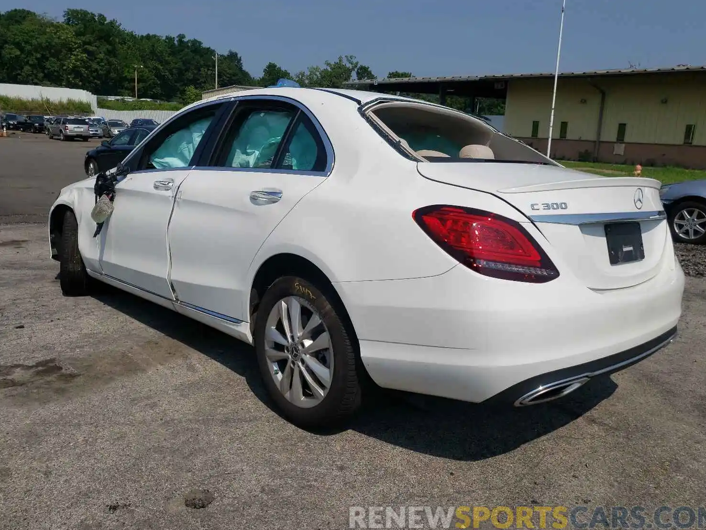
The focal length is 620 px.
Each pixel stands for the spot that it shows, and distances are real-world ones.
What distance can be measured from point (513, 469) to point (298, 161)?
5.98 feet

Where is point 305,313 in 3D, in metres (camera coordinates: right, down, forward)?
(-0.23, 0.23, 2.99)

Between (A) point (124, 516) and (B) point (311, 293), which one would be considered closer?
(A) point (124, 516)

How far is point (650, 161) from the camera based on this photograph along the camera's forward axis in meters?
29.7

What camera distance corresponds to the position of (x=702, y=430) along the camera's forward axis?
3234mm

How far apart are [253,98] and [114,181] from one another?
1.46 m

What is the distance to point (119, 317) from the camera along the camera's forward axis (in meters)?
4.87

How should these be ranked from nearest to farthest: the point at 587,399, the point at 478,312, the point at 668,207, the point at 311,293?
1. the point at 478,312
2. the point at 311,293
3. the point at 587,399
4. the point at 668,207

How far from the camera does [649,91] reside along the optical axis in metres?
29.6

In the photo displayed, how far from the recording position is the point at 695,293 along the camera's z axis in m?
6.27

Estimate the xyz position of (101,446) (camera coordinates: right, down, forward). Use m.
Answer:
(-1.16, 0.84, 2.89)

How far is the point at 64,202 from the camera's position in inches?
205

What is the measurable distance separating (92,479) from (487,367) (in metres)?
1.70

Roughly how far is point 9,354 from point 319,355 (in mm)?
2303

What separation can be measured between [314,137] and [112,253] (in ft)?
6.89

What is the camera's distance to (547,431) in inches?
126

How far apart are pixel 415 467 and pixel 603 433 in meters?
1.07

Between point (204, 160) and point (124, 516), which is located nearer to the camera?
point (124, 516)

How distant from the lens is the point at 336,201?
9.25 feet

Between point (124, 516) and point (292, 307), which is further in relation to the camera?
point (292, 307)

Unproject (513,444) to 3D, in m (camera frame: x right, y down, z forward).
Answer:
(0.79, 0.87, 3.04)

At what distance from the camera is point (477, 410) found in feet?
11.1

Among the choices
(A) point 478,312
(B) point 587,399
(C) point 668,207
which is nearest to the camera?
(A) point 478,312
